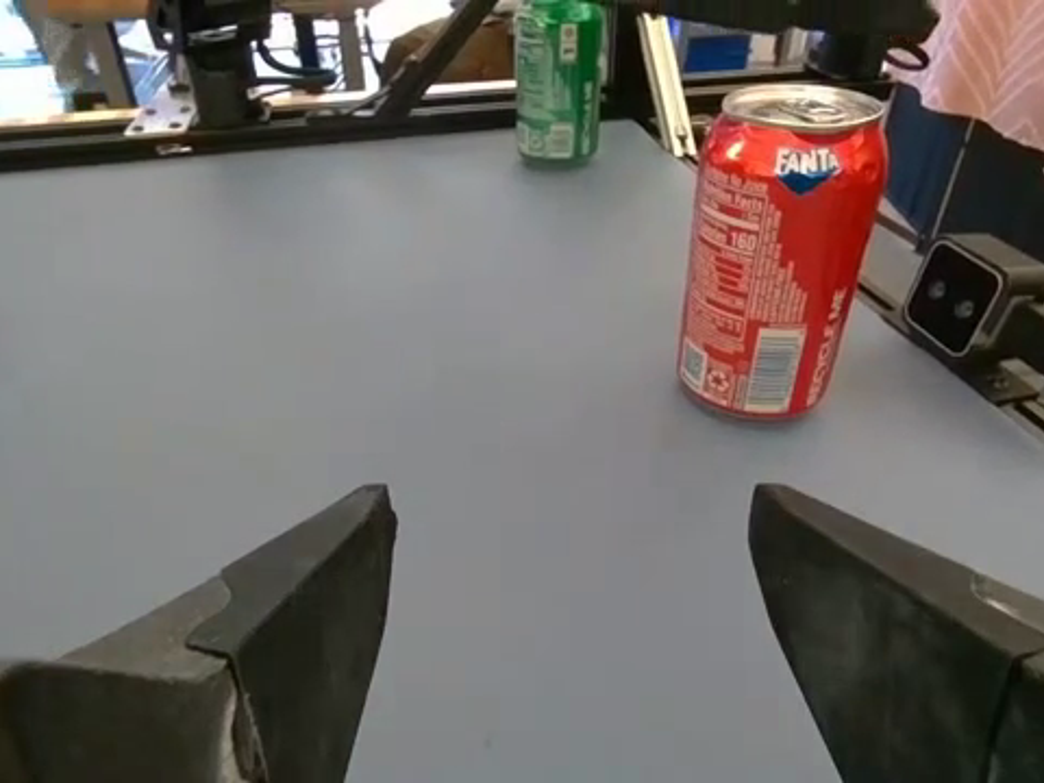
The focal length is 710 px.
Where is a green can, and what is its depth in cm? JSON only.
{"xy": [570, 88], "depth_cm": 52.0}
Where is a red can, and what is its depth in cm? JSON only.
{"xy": [792, 159], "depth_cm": 23.8}
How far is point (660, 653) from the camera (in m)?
0.217
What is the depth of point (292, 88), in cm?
66.1
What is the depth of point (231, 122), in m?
0.605
